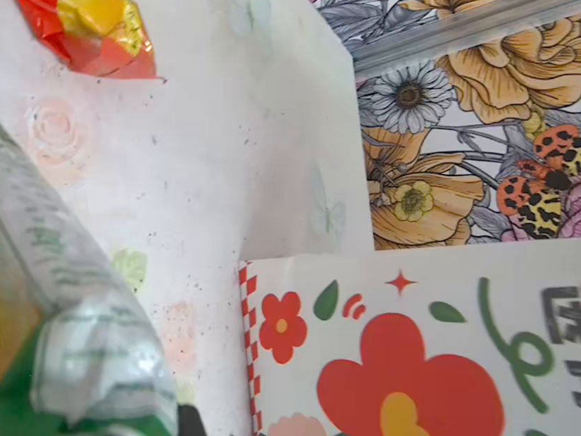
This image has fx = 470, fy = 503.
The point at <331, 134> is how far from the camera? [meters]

0.652

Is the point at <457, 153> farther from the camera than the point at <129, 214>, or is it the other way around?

point at <457, 153>

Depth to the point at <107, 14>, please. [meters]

0.241

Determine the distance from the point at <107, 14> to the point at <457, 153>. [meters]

0.662

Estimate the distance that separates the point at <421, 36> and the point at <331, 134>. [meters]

0.295

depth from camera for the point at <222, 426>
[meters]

0.337

